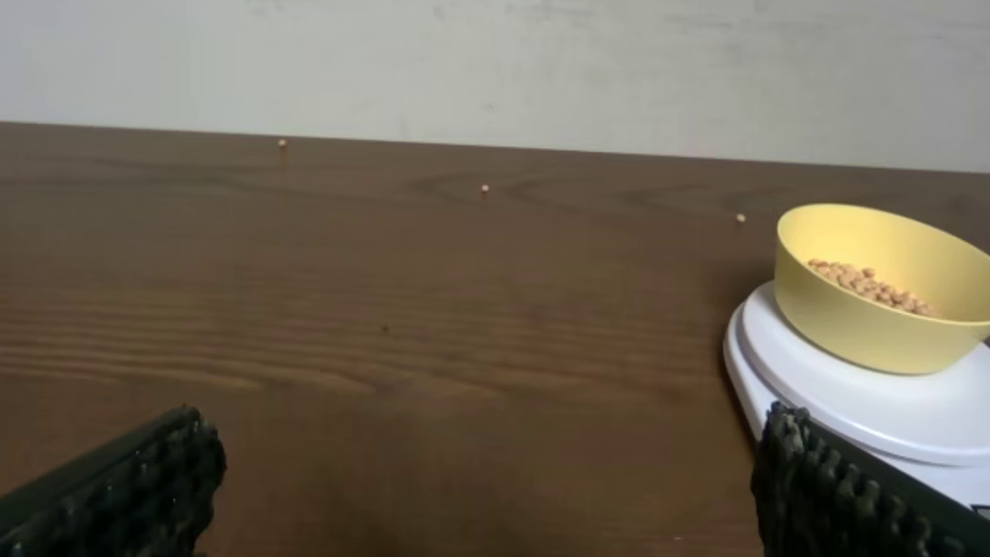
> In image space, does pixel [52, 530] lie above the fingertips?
No
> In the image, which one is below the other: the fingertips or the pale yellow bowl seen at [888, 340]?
The fingertips
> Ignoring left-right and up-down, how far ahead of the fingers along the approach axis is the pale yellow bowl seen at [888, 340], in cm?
About 16.2 cm
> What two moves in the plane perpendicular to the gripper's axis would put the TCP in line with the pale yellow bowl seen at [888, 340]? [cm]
Right by 19.6 cm, then down by 9.4 cm
